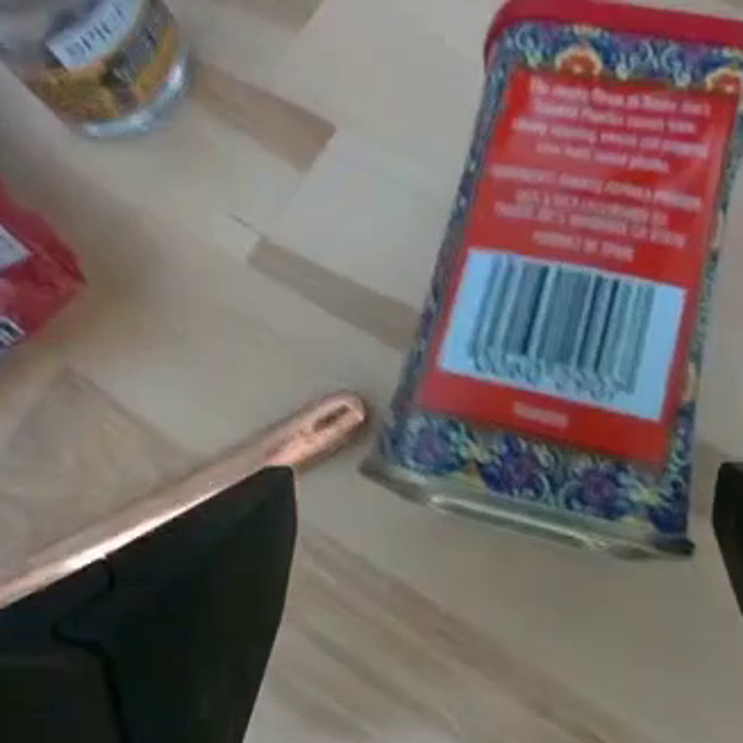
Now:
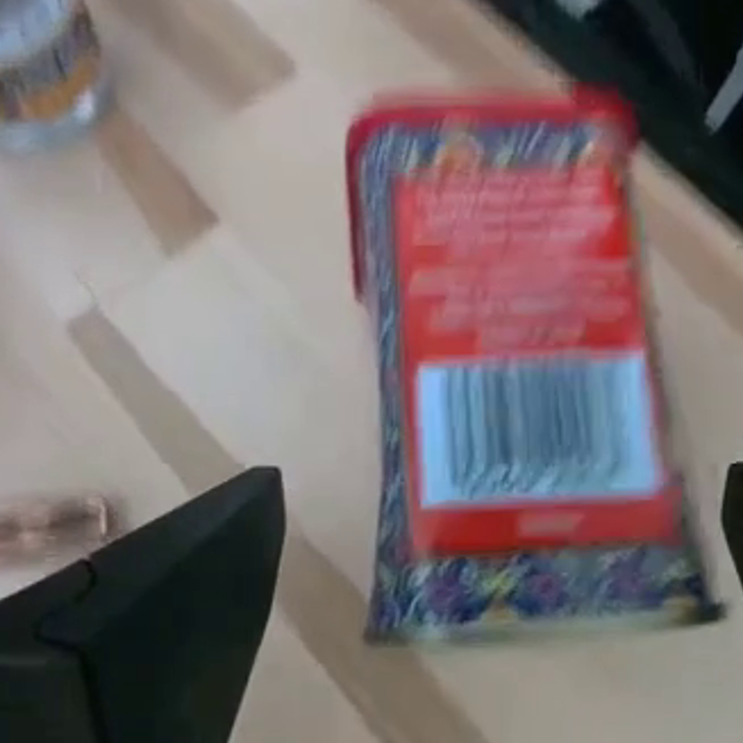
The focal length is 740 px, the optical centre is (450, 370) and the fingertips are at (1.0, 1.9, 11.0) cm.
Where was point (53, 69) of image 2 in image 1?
[147, 42]
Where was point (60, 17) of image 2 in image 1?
out of view
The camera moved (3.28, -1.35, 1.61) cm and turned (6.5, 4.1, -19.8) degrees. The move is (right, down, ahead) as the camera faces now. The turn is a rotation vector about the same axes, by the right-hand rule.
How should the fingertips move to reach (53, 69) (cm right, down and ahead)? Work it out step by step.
Same point in image 1: (147, 42)
Lens distortion: small
With the camera's turn undone = (147, 42) rotated by (-6.5, -4.1, 19.8) degrees = (215, 41)
Disparity in x = 215 − 53 = 162 px
Pixels from centre = 215 − 450 = -235 px
Depth = (focal length × move right − pixels from centre × move ahead) / disparity = (740 × 3.28 − (-235) × 1.61) / 162 = (2427.2 − (-378.35)) / 162 = 2805.55 / 162 = 17.3 cm
Right of the camera = (x − centre x) × depth / focal length = (53 − 450) × 17.3 / 740 = -9.3 cm
Down from the camera = (y − centre y) × depth / focal length = (69 − 370) × 17.3 / 740 = -7.0 cm
Offset = (right, down, depth) − fingertips = (-9.3, -7.0, 17.3) − (1.0, 1.9, 11.0) = (-10.3, -8.9, 6.3) cm
Between the fingers? no
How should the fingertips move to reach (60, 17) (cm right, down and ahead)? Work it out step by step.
Same point in image 1: out of view, so can't triangulate
Estimated depth ≈ 16.5 cm
Right of the camera ≈ -8.8 cm
Down from the camera ≈ -8.0 cm
Offset = (right, down, depth) − fingertips = (-8.8, -8.0, 16.5) − (1.0, 1.9, 11.0) = (-9.8, -9.9, 5.5) cm
Between the fingers? no
